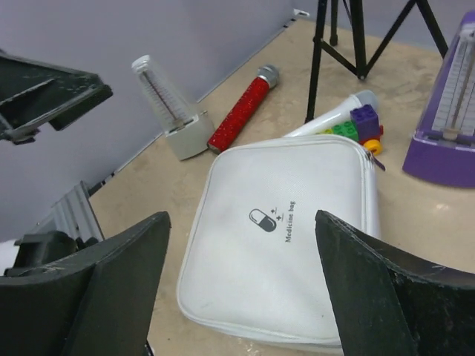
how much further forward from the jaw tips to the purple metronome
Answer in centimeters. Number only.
17.9

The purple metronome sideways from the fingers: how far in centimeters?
right 24.9

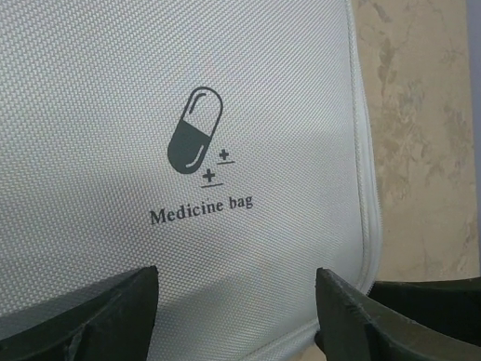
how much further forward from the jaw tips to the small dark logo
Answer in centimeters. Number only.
5.7

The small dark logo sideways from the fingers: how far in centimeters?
left 1.5

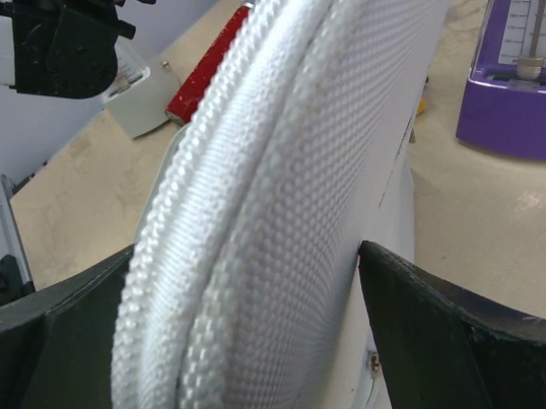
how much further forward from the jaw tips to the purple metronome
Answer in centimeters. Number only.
16.1

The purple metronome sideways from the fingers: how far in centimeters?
right 19.4

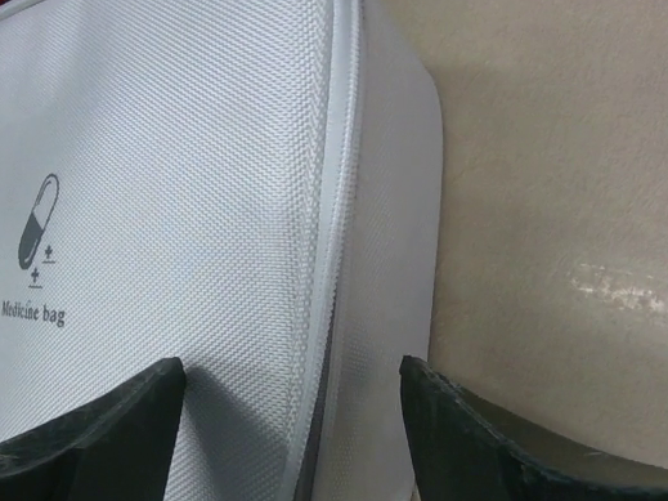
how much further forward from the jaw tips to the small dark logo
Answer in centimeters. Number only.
6.8

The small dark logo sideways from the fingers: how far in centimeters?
left 9.2

